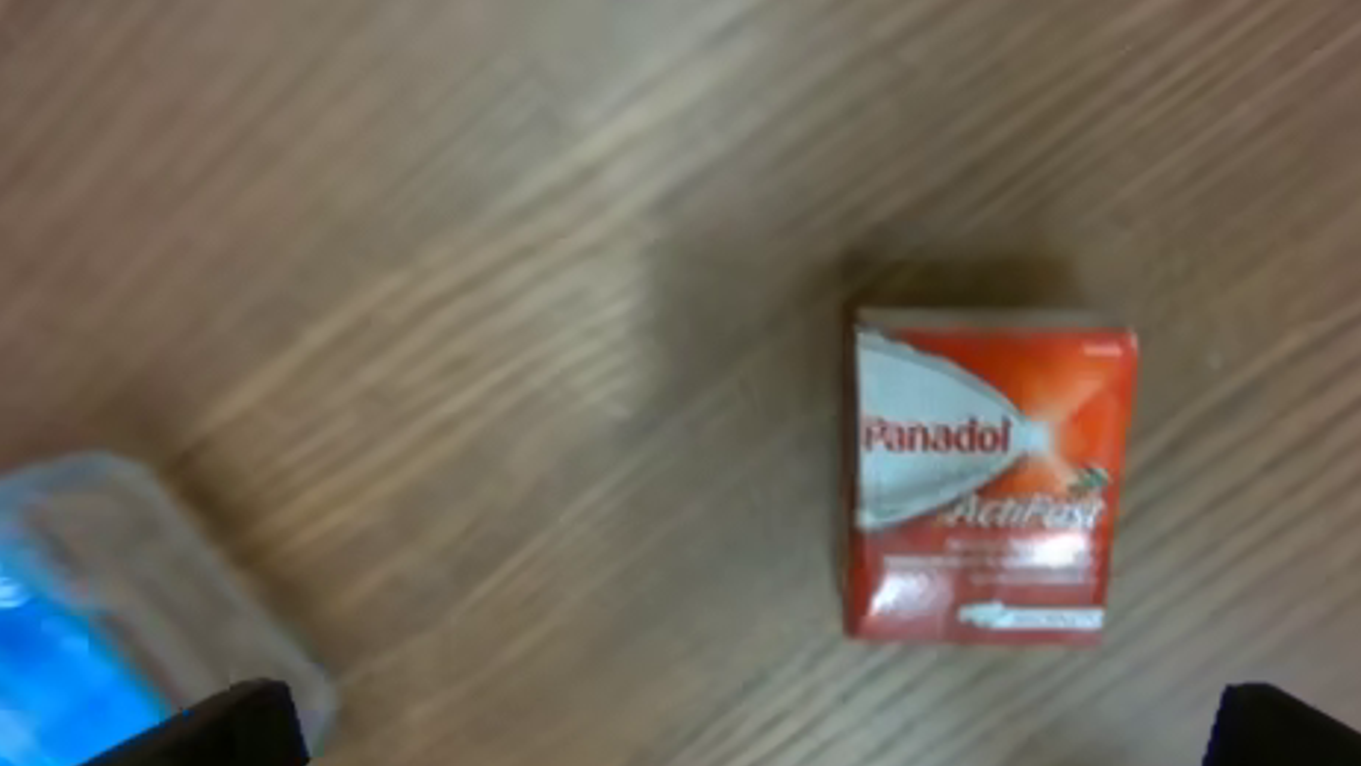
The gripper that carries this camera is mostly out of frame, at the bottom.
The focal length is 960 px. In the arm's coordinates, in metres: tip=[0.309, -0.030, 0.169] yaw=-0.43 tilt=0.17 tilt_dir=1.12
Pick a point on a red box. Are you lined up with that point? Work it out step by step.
Red box: pixel (994, 390)
Where the gripper would land: (741, 345)
Offset right in the image ~ 0.065 m
Offset up in the image ~ -0.004 m
Image right, in the arm's axes = (cos(yaw), sin(yaw)) = (cos(-0.43), sin(-0.43)) = (0.909, -0.417)
Image up, in the arm's axes = (-sin(yaw), cos(yaw)) = (0.417, 0.909)
Move = offset right * image right + offset up * image up = 0.065 * (0.909, -0.417) + (-0.004) * (0.417, 0.909) = (0.057, -0.031) m
Goal = tip + move = (0.309, -0.030) + (0.057, -0.031) = (0.366, -0.061) m
Distance to move = sqrt(0.057**2 + (-0.031)**2) = 0.065 m
Lined up (within 0.02 m)? 0.065 >= 0.02, so no
